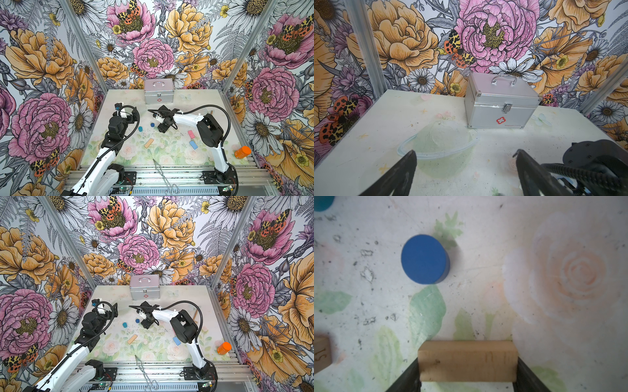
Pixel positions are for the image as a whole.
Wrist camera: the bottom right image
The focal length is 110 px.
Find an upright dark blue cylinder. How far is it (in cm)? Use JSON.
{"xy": [424, 258], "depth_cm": 7.2}
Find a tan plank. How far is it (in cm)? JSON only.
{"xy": [467, 358], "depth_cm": 8.1}
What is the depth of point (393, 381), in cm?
10.2
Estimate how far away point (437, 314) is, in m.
0.093
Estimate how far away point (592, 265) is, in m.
0.086
